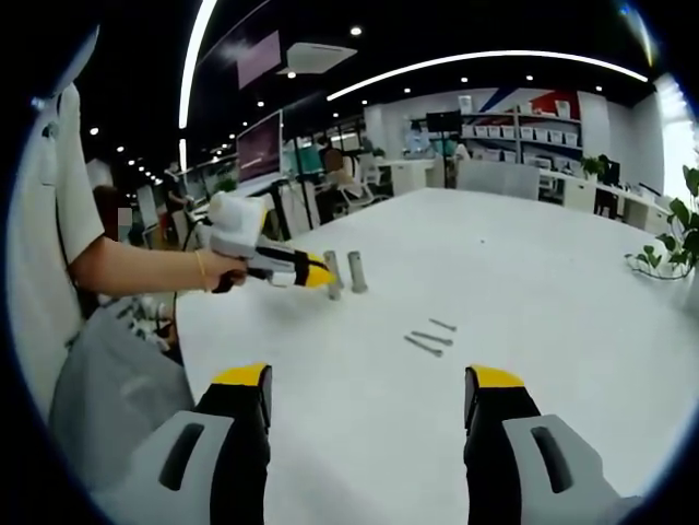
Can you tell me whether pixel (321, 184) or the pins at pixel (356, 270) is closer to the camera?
The pins at pixel (356, 270) is the nearer one.
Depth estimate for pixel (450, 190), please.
It's roughly 1023 mm from the lens.
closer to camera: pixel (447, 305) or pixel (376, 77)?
Pretty sure it's pixel (447, 305).
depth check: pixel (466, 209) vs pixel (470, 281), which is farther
Pixel (466, 209), by depth.
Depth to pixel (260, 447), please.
Roughly 89 mm from the viewpoint.
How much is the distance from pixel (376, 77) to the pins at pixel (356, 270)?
Roughly 5052 mm in a straight line.
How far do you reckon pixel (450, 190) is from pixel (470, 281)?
The distance is about 823 mm.
